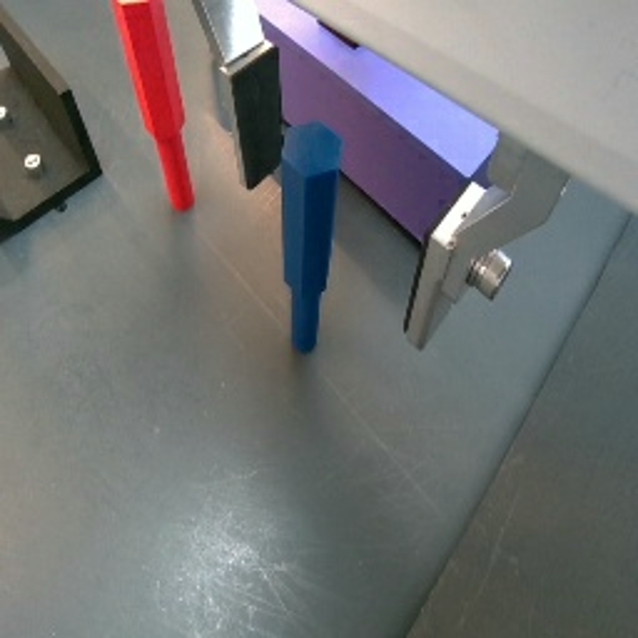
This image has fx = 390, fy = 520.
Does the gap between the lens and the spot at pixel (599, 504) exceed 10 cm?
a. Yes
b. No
a
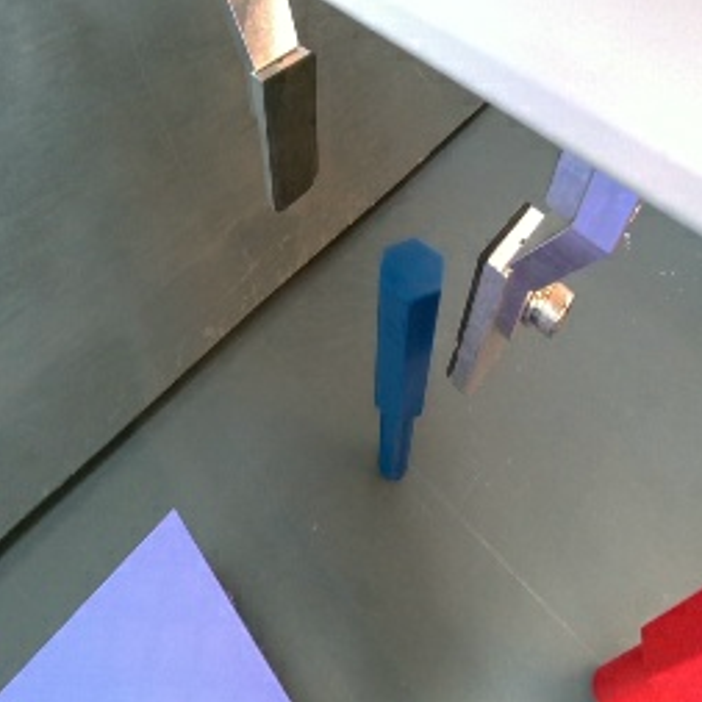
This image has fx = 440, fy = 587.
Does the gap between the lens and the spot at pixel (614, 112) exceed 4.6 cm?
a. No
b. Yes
b
